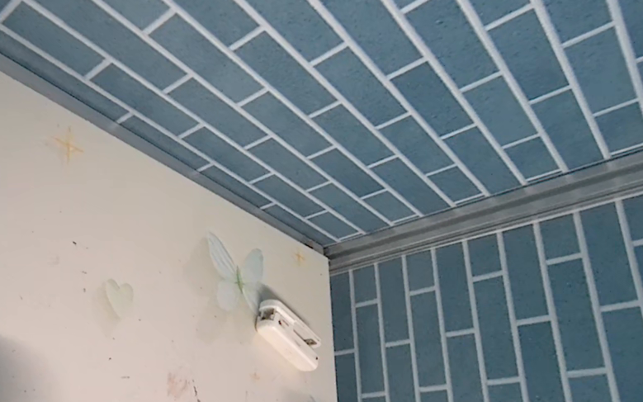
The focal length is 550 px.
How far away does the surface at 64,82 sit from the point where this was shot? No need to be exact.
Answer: 492 mm
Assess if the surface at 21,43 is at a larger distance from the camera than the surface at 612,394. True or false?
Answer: false
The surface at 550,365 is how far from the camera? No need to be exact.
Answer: 719 mm
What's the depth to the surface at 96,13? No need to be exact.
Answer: 433 mm
